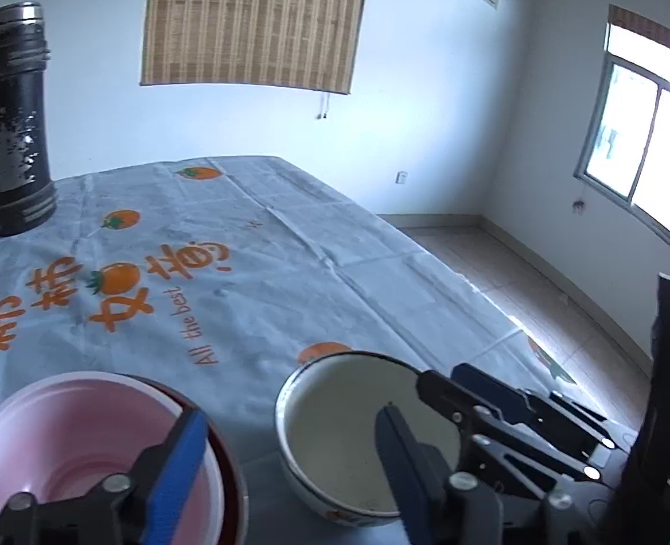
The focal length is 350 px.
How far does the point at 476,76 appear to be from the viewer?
232.3 cm

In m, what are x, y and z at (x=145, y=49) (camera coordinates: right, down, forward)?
(-0.827, -1.107, 1.242)

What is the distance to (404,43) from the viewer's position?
1.92 meters

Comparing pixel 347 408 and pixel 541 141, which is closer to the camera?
pixel 347 408

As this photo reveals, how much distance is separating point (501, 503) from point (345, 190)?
2320 mm

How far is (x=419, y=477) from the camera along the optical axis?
75 millimetres

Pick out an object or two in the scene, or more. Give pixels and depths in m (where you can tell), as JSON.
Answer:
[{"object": "pink bowl", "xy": [82, 459], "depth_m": 0.125}, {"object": "red-rimmed metal bowl", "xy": [231, 512], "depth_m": 0.103}, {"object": "black thermos", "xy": [8, 122]}]

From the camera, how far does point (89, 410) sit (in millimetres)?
127

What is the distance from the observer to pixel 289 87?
5.725ft

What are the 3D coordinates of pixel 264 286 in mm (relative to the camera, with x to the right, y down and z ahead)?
(-67, 13, 330)

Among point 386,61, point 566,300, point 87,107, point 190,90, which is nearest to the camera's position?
point 87,107

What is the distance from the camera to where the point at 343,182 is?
2264mm

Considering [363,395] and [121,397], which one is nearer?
[121,397]

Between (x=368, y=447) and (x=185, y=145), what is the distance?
1782 millimetres

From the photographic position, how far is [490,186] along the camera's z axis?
3.09 metres

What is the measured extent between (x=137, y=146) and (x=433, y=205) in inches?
88.31

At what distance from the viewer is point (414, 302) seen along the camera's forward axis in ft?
1.20

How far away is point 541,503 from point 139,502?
10.1cm
